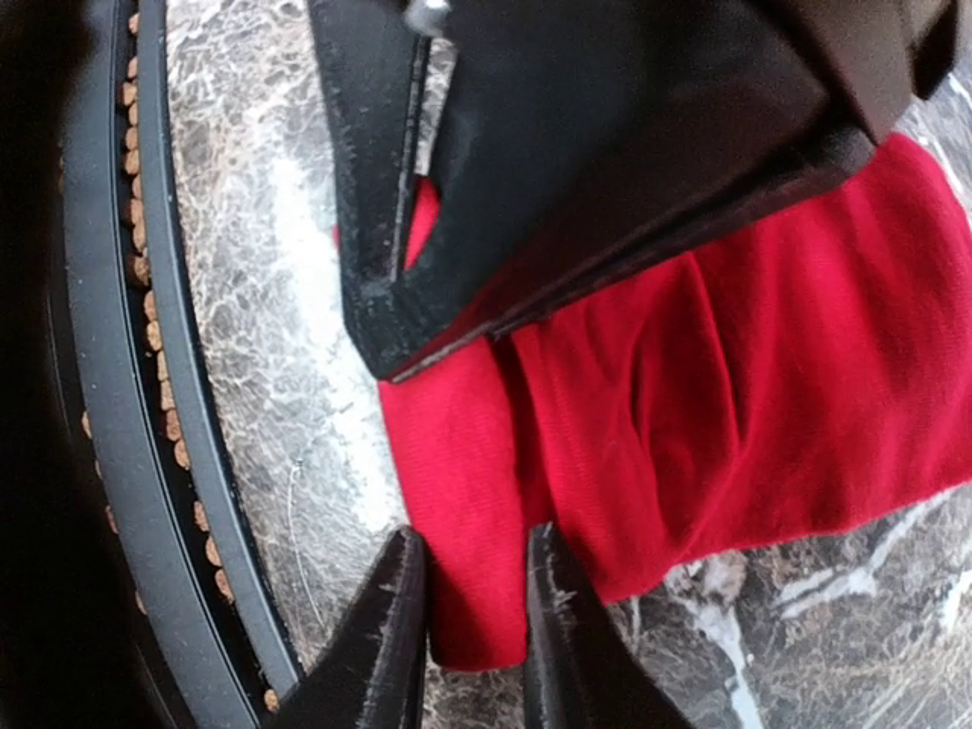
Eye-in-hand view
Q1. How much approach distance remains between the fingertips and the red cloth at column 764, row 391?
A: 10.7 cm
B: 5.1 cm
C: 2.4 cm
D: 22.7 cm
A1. C: 2.4 cm

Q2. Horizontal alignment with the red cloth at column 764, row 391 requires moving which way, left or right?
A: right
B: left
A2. A: right

